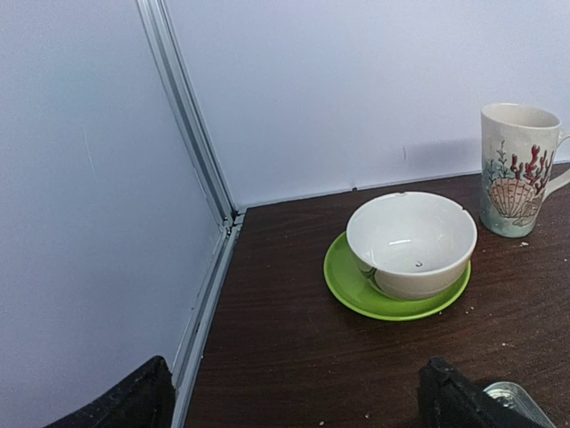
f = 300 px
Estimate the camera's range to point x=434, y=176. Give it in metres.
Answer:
0.467 m.
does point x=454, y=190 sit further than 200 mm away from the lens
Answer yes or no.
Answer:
Yes.
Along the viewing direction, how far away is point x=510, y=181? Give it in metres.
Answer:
0.253 m.
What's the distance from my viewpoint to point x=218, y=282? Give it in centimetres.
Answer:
35.9 cm.
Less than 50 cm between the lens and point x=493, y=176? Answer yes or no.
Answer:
Yes.
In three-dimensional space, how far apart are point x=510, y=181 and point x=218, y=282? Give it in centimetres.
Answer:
35.5 cm.
